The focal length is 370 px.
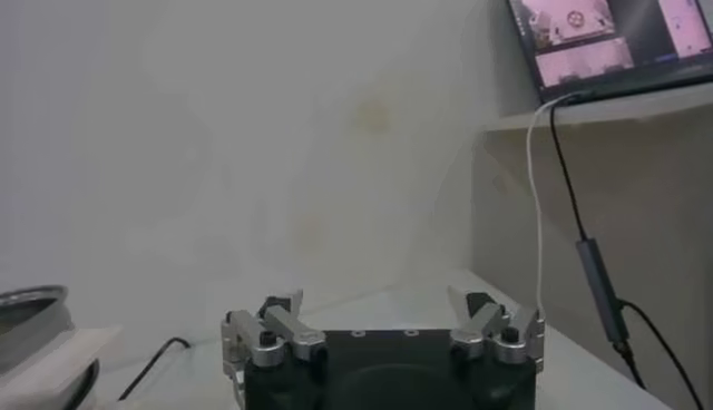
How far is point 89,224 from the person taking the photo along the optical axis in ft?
2.010

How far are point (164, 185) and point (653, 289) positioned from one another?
41.16 inches

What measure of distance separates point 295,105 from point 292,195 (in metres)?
0.157

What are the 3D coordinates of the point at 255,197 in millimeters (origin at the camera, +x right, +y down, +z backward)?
(-182, -25, -644)

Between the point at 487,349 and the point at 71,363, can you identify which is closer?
the point at 487,349

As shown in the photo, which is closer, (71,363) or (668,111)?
(71,363)

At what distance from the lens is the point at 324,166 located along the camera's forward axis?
0.660 m

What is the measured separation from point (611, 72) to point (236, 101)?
2.179 ft

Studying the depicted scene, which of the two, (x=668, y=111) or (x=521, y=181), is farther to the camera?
(x=521, y=181)

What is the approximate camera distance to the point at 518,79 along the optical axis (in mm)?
712

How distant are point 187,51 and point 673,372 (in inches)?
47.75

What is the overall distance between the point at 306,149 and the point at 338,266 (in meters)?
0.223

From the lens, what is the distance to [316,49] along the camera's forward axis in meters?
0.631

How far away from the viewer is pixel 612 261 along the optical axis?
0.801 meters

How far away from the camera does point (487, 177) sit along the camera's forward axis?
728 millimetres

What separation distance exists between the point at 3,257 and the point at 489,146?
871 mm

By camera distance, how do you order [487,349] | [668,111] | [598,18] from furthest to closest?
[598,18] → [668,111] → [487,349]

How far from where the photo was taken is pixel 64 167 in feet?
1.937

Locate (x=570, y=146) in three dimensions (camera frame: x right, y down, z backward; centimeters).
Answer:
(42.6, -13.2, -73.5)

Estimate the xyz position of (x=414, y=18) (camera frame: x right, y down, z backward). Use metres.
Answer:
(0.100, -0.348, -0.658)

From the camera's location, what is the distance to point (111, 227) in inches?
24.39

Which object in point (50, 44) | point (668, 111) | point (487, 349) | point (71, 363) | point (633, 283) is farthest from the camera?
point (633, 283)

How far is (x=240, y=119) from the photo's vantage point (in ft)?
2.039
